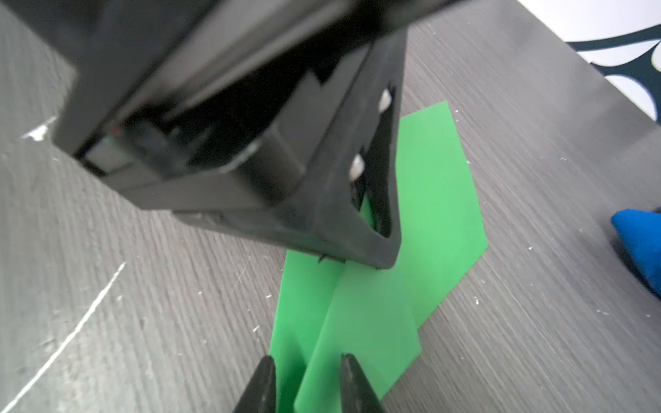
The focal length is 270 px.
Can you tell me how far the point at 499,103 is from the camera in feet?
0.97

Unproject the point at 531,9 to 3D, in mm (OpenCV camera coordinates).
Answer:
(324, -298, 471)

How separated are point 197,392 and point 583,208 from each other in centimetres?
31.9

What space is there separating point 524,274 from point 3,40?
0.39 metres

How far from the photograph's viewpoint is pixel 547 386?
16.2 cm

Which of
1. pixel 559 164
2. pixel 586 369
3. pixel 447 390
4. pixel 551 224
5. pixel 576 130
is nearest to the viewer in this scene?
pixel 447 390

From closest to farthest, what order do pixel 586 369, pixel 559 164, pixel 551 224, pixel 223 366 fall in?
pixel 223 366, pixel 586 369, pixel 551 224, pixel 559 164

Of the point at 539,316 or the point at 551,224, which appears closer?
the point at 539,316

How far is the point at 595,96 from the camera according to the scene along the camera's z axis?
0.37m

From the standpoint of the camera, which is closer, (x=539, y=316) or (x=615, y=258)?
(x=539, y=316)

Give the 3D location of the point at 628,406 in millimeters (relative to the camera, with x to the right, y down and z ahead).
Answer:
(177, 112, 172)

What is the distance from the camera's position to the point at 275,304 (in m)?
0.14

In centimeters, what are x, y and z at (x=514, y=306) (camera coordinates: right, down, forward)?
(11.8, 6.1, 18.2)

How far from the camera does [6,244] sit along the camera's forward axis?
0.12m

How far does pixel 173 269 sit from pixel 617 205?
37.0 cm

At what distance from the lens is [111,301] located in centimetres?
11.9

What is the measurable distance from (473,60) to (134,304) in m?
0.39

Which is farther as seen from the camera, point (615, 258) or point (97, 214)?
point (615, 258)

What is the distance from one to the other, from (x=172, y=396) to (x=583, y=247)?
0.29 meters

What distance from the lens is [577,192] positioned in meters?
0.26

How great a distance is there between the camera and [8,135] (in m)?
0.14

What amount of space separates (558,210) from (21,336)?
35.3 cm

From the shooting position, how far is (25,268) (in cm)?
11.5
